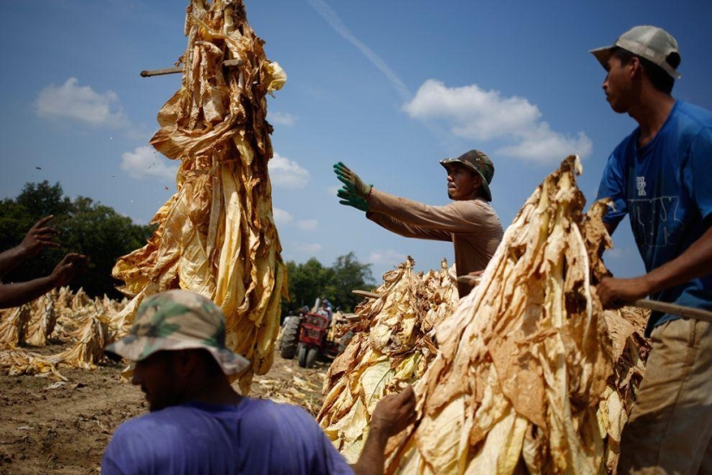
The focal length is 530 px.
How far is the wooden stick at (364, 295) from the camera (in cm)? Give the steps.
Edges: (351, 292), (380, 296)
Physical size ~ 34.2 cm
Size in pixels = sqrt((380 - 351)**2 + (296 - 292)**2) = 29 px
Depth = focal length * physical size / size in pixels = 530 * 34.2 / 29 = 625.0 cm
